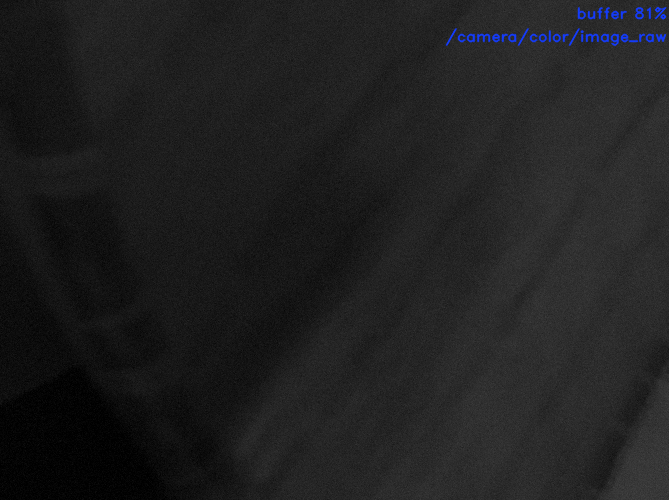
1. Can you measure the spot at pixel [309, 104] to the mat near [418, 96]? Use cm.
2.4 cm
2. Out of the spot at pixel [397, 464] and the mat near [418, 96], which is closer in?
The mat near [418, 96]
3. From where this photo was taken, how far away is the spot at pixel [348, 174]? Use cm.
15.6 cm
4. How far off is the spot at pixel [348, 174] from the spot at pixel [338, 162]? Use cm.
0.3 cm
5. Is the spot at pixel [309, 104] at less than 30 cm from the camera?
Yes
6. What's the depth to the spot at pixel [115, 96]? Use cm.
12.2 cm
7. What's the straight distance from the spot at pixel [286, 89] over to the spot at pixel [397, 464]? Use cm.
8.0 cm
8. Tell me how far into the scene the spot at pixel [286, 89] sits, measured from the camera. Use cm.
14.1 cm
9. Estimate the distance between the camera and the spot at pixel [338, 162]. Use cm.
15.3 cm
